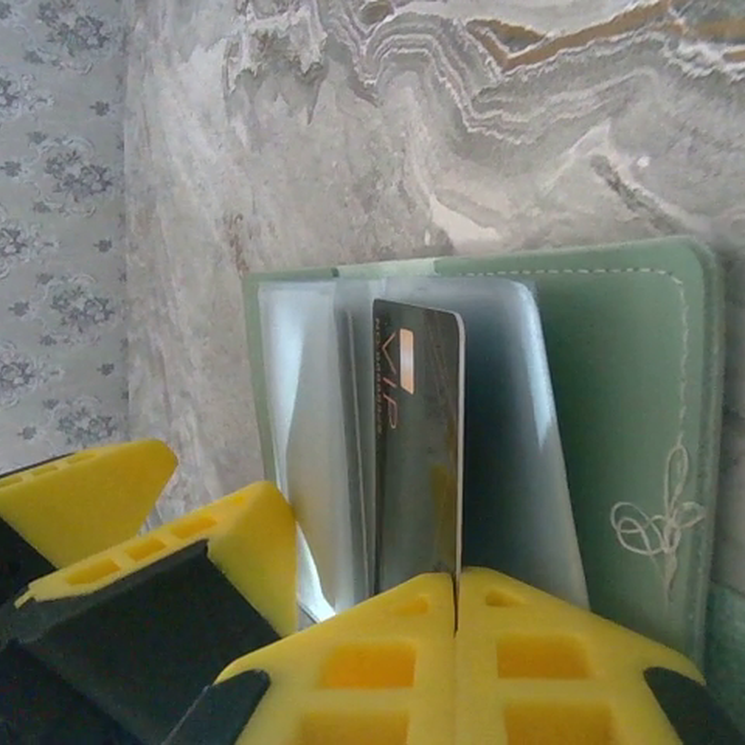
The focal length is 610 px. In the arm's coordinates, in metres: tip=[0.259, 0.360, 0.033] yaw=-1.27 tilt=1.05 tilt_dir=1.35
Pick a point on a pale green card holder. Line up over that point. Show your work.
Pale green card holder: at (630, 311)
Going straight down, the gripper lands at: (536, 581)
Gap right in the image ≈ 0.026 m
Gap up in the image ≈ 0.042 m
Image right, in the arm's axes = (cos(yaw), sin(yaw)) = (cos(-1.27), sin(-1.27)) = (0.296, -0.955)
Image up, in the arm's axes = (-sin(yaw), cos(yaw)) = (0.955, 0.296)
Move = gap right · image right + gap up · image up = 0.026 · (0.296, -0.955) + 0.042 · (0.955, 0.296) = (0.048, -0.012) m
Target = tip + move = (0.259, 0.360) + (0.048, -0.012) = (0.307, 0.348) m
Length of the move = √(0.048² + (-0.012)²) = 0.049 m
Lined up before moving (within 0.02 m)? 0.049 ≥ 0.02, so no
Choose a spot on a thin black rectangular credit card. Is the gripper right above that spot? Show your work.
Thin black rectangular credit card: at (418, 340)
Going straight down, the gripper lands at: (536, 581)
Gap right in the image ≈ -0.008 m
Gap up in the image ≈ 0.040 m
Image right, in the arm's axes = (cos(yaw), sin(yaw)) = (cos(-1.27), sin(-1.27)) = (0.296, -0.955)
Image up, in the arm's axes = (-sin(yaw), cos(yaw)) = (0.955, 0.296)
Move = gap right · image right + gap up · image up = -0.008 · (0.296, -0.955) + 0.040 · (0.955, 0.296) = (0.036, 0.019) m
Target = tip + move = (0.259, 0.360) + (0.036, 0.019) = (0.295, 0.379) m
Length of the move = √(0.036² + 0.019²) = 0.041 m
Lined up (within 0.02 m)? 0.041 ≥ 0.02, so no
